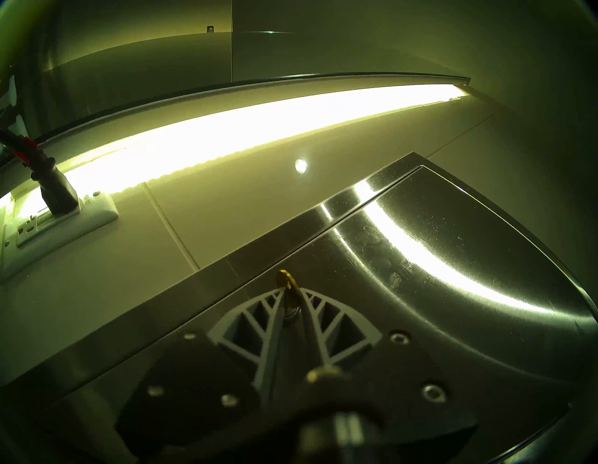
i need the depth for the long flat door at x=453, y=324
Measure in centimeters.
13.6 centimeters

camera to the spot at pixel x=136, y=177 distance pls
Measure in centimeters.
20.2 centimeters

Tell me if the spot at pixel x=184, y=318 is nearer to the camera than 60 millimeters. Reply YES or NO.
NO

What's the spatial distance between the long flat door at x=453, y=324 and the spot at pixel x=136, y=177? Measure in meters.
0.288 meters

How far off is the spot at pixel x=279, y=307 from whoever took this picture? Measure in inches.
4.0 inches

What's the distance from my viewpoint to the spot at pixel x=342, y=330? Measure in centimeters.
8.8 centimeters

